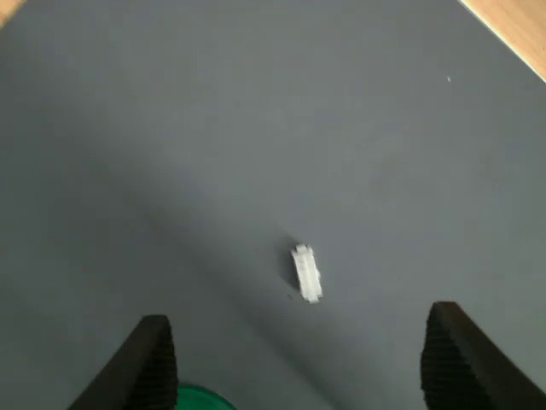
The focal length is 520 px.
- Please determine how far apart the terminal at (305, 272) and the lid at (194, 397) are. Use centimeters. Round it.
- ~9 cm
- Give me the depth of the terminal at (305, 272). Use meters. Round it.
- ~0.28 m
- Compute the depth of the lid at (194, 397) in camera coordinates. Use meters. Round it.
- ~0.29 m
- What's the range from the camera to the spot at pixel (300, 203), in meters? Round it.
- ~0.29 m
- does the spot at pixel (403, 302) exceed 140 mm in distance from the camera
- yes
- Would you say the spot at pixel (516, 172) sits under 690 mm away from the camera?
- yes
